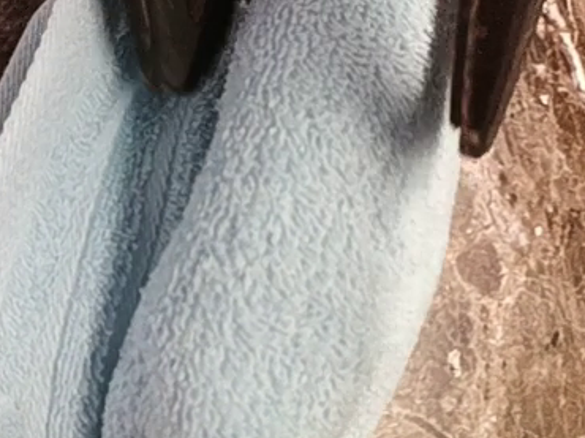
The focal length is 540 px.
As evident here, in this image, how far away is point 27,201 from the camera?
0.10 m

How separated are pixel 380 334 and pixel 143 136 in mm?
67

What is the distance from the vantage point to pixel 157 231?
112 mm

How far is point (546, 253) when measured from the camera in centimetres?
16.4

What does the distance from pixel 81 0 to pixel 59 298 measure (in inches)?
2.60

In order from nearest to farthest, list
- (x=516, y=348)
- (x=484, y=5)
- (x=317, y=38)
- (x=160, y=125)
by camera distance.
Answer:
(x=484, y=5) → (x=317, y=38) → (x=160, y=125) → (x=516, y=348)

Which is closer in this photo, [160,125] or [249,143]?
[249,143]

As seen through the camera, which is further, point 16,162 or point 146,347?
point 16,162

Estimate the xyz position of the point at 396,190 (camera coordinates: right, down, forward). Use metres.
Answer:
(0.016, -0.004, 0.085)

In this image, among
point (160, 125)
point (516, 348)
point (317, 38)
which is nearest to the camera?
point (317, 38)

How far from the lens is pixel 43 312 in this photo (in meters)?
0.10

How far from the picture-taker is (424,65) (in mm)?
87

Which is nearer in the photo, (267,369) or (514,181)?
(267,369)

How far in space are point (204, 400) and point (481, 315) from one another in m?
0.10

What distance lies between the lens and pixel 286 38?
88 mm

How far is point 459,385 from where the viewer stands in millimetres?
148

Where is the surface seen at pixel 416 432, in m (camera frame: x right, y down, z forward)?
(0.036, 0.059, 0.142)

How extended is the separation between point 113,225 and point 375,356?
6.1 centimetres

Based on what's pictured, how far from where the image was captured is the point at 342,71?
3.37 inches

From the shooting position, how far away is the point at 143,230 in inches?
4.40

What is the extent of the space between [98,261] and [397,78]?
69mm

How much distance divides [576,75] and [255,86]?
15.1 centimetres

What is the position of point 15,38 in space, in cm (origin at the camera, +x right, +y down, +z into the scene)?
(-7.6, -5.0, 13.0)
